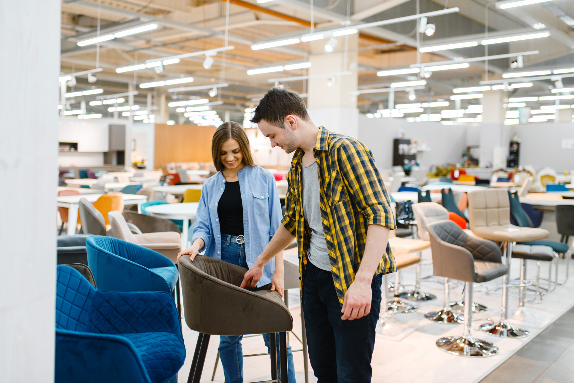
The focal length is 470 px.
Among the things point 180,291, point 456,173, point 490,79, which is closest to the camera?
point 180,291

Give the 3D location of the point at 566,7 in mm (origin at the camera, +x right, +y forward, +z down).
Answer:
(6607, 11039, -4360)

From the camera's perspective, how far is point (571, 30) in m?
12.7

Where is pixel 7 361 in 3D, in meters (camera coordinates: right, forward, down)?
(-0.66, 1.11, 0.40)

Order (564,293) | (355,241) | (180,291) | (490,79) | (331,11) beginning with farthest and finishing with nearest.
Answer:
(490,79) → (331,11) → (564,293) → (180,291) → (355,241)

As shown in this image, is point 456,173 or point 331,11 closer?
point 331,11

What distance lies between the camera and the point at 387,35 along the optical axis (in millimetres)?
13641

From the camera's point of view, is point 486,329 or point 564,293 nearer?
point 486,329

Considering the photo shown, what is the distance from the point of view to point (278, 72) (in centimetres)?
1933

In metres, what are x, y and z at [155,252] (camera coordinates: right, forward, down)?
(-0.81, 2.88, 0.38)

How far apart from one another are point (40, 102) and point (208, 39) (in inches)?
598

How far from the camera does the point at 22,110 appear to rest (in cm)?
108

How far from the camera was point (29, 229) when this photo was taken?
43.8 inches

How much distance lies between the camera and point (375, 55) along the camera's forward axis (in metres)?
17.2

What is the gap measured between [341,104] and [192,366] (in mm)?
12755

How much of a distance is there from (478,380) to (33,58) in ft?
9.86

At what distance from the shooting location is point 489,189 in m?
4.41

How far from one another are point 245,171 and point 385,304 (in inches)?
94.5

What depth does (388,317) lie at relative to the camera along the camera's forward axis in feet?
13.5

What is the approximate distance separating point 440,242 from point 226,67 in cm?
1671

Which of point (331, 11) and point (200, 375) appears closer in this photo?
point (200, 375)

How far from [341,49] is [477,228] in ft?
35.3

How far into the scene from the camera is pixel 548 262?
6.70 meters
